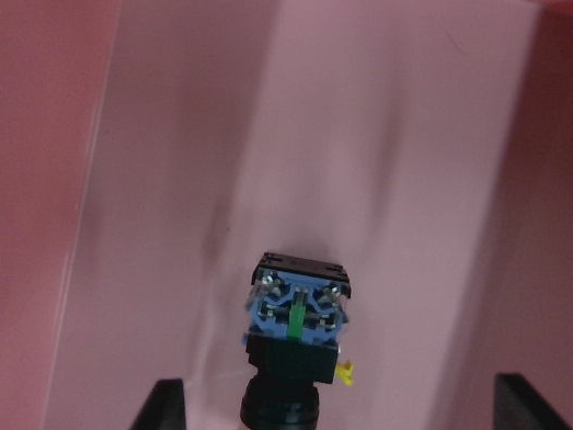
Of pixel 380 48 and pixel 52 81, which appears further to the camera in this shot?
pixel 380 48

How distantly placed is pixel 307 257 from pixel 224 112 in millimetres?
65

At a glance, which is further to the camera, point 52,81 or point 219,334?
point 219,334

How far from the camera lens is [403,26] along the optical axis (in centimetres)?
19.1

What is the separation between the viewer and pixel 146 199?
19.8 centimetres

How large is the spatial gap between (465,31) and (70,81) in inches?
5.69

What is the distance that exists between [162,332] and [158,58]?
0.107 m

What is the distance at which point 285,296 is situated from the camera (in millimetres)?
176

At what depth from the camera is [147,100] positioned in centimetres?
19.3

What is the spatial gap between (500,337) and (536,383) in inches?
1.01

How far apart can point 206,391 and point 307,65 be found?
13.6cm

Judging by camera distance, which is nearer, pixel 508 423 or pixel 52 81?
pixel 508 423

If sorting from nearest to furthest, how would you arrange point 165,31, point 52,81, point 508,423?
point 508,423 < point 52,81 < point 165,31

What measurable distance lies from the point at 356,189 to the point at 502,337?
86mm

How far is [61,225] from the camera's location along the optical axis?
19.1 cm

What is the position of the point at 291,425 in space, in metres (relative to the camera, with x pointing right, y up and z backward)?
(0.002, -0.073, -0.179)

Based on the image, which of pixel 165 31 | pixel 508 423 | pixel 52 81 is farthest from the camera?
pixel 165 31

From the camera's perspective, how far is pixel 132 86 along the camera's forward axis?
192 millimetres

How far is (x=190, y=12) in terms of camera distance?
18.9cm

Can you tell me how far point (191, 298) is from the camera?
8.05 inches

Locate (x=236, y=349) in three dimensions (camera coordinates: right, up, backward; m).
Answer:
(-0.020, -0.054, -0.208)

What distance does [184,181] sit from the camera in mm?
198

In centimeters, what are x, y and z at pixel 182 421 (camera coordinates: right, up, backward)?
(-2.9, -5.8, -14.5)
